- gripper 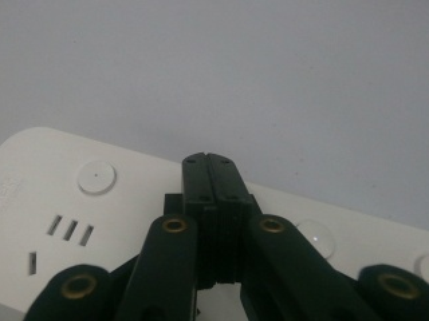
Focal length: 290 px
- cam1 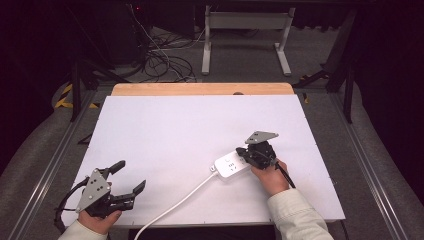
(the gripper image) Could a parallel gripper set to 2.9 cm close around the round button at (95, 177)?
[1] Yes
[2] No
1
